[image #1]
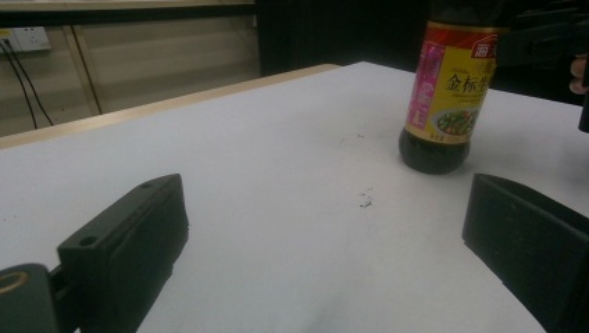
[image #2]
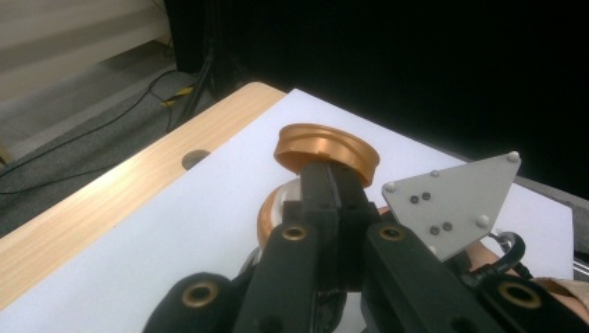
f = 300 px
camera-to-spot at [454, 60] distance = 85.1 centimeters.
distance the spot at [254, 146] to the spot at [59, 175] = 116.2 centimeters.
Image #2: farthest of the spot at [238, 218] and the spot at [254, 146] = The spot at [254, 146].
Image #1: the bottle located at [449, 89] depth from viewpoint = 25.0 centimeters.
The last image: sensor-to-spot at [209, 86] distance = 157.0 centimeters.
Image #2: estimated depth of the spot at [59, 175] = 122.1 centimeters.
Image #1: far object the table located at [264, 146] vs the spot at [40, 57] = The spot at [40, 57].
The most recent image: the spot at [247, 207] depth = 40.2 centimeters.
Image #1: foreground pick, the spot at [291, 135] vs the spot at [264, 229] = The spot at [264, 229].
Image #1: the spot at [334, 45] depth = 123.8 centimeters.
